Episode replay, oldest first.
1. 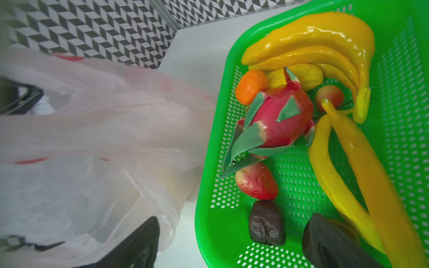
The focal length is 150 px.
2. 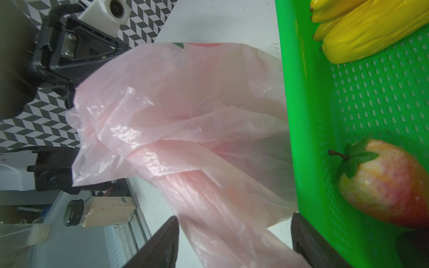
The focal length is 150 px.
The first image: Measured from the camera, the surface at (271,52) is 241 millimetres away.
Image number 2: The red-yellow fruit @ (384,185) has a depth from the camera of 111 millimetres.
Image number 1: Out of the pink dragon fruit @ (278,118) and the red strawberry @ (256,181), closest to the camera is the pink dragon fruit.
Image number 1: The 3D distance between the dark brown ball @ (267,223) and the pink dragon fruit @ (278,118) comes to 134 millimetres.
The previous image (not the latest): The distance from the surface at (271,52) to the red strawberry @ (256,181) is 195 millimetres.
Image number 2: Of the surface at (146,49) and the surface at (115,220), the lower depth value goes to the surface at (146,49).
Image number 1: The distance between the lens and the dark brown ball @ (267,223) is 207 millimetres.
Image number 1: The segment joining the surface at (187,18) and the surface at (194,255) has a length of 766 millimetres.
